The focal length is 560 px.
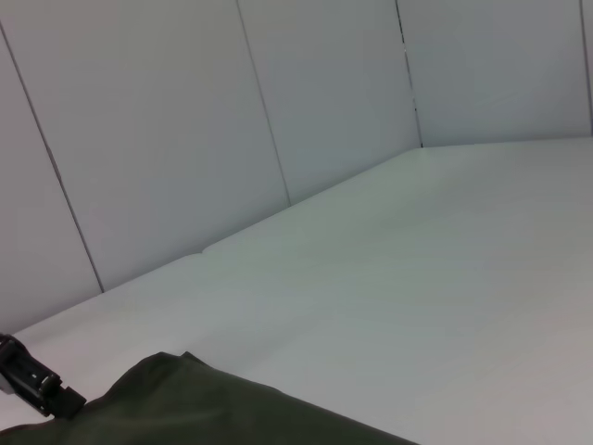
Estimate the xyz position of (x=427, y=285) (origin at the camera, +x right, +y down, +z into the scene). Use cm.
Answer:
(13.3, 6.4, 59.2)

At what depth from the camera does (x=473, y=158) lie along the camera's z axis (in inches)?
40.97

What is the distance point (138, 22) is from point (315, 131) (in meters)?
0.381

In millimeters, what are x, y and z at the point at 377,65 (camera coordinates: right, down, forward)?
(157, -331, 1171)

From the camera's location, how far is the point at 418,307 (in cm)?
55.0

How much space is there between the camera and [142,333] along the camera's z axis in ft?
2.192

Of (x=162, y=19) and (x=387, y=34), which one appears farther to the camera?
(x=387, y=34)

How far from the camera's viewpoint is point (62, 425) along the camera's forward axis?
1.613 ft

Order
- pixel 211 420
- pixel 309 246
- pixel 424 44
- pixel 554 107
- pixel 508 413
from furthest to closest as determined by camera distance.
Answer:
pixel 424 44 → pixel 554 107 → pixel 309 246 → pixel 211 420 → pixel 508 413

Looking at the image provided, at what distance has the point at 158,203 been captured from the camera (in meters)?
0.910

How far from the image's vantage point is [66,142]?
81.3 cm

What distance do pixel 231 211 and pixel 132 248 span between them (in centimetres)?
18.7

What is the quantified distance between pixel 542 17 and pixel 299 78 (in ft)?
1.399

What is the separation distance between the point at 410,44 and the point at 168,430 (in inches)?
38.01

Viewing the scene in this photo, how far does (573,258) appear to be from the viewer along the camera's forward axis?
0.565 meters

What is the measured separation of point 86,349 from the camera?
66.7 centimetres

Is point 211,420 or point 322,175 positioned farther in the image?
point 322,175

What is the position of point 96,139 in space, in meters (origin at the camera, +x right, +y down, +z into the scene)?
(-0.304, -0.126, 0.839)

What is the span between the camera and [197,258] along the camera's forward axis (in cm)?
90.6

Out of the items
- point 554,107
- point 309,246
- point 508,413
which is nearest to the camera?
point 508,413

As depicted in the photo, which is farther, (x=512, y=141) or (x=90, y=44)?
(x=512, y=141)

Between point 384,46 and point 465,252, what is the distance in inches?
26.12

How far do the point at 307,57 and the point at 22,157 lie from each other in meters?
0.537
